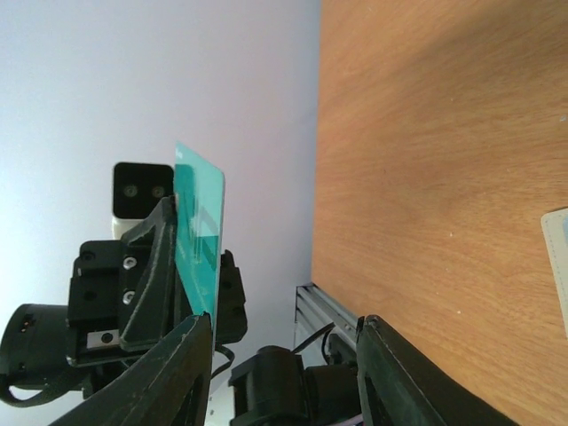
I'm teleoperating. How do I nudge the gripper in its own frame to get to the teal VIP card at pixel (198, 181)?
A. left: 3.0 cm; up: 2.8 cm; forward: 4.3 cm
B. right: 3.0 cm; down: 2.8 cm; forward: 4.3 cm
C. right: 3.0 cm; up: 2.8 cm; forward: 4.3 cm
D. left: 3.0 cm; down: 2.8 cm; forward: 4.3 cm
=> A.
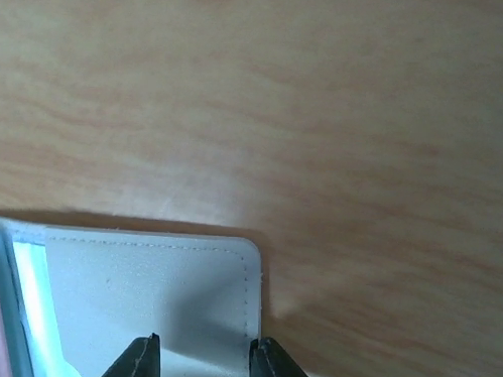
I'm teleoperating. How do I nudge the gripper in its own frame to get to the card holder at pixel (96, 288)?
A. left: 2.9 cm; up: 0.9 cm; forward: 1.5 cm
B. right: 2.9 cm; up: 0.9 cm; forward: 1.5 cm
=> A.
